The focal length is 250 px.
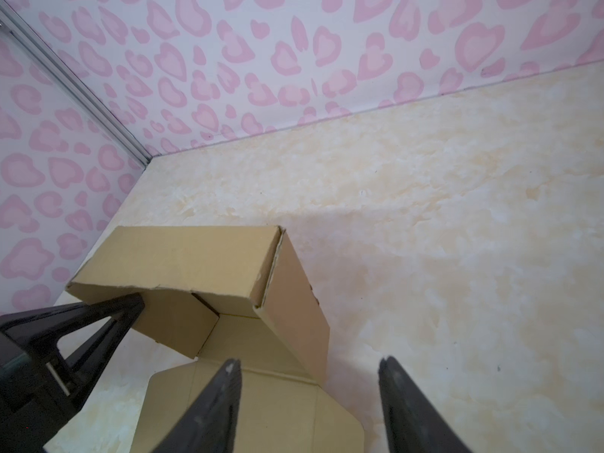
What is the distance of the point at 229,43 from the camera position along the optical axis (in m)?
0.524

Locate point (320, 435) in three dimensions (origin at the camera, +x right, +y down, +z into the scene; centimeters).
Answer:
(1.6, 16.5, 21.3)

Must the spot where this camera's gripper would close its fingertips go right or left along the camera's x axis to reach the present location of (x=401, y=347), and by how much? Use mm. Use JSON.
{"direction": "right", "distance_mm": 110}

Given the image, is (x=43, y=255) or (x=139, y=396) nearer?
(x=139, y=396)

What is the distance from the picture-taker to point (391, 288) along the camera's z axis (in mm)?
317

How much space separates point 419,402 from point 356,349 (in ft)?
0.799

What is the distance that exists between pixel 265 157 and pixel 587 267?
526 mm

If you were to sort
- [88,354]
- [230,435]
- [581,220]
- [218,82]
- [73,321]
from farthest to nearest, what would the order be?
[218,82], [581,220], [88,354], [73,321], [230,435]

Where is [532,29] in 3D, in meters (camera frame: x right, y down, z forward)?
(0.378, -0.302, 0.407)

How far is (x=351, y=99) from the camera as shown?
1.826 feet

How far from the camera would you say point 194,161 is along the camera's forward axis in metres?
0.682

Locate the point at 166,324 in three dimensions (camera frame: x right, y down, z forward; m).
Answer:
(-0.130, 0.089, 0.248)

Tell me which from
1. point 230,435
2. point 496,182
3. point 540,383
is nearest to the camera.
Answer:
point 230,435

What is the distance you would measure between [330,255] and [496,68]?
1.484 ft

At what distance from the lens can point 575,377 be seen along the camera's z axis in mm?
217

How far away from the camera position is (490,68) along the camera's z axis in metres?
0.460

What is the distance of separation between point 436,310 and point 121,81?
32.20 inches

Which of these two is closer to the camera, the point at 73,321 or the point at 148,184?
the point at 73,321

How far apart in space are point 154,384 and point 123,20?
0.647 metres

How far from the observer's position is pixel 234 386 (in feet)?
0.285

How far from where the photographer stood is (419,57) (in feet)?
1.545

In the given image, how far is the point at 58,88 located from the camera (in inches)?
25.37

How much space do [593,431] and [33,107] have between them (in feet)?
3.393

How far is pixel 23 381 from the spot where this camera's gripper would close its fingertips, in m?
0.150

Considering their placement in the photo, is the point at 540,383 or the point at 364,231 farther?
the point at 364,231

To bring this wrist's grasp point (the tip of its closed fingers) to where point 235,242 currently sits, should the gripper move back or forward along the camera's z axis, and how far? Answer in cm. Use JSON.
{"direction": "forward", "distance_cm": 6.6}

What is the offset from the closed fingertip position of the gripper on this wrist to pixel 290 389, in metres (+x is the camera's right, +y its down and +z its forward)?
(-0.012, 0.094, 0.148)
